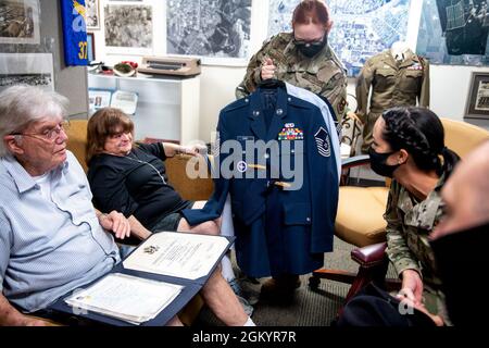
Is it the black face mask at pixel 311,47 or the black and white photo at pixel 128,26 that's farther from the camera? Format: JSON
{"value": "black and white photo"}
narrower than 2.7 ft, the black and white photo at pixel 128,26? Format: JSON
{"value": true}
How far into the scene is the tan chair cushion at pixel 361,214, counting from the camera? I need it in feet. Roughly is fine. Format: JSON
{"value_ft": 8}
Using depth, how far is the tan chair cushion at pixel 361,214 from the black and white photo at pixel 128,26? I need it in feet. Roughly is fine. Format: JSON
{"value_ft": 8}
